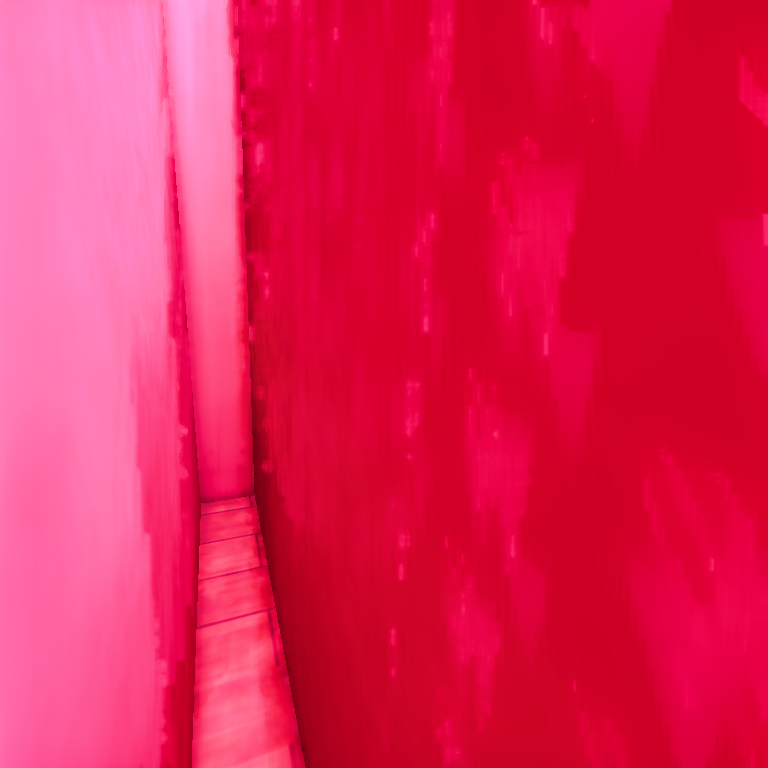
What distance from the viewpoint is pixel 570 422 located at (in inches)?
4.25

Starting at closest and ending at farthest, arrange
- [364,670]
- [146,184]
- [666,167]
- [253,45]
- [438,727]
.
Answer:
[666,167], [438,727], [364,670], [146,184], [253,45]

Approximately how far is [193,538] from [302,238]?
2.326ft

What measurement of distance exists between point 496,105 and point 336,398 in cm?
22.9

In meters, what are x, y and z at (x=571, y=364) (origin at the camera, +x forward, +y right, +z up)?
(0.107, 0.050, 0.005)

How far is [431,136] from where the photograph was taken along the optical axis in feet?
0.54

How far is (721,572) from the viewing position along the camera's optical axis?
7.7 cm

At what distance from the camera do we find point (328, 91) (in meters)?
0.30

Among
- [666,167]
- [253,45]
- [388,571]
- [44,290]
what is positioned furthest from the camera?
[253,45]

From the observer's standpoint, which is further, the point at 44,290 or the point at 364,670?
the point at 364,670

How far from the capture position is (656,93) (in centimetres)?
8.3

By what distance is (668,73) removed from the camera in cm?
8.1

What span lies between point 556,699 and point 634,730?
0.087ft

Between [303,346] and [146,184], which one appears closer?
[303,346]

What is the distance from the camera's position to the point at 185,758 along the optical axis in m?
0.51

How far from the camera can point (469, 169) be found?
5.64 inches

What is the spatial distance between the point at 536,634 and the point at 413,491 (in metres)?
0.09

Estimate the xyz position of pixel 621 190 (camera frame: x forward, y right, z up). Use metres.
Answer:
(0.091, 0.054, 0.044)

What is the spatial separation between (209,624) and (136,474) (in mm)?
638

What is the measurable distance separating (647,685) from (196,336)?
112.2 cm

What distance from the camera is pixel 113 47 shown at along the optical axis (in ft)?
1.08

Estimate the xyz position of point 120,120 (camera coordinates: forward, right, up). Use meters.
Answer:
(0.339, -0.222, 0.222)

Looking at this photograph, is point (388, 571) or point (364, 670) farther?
point (364, 670)
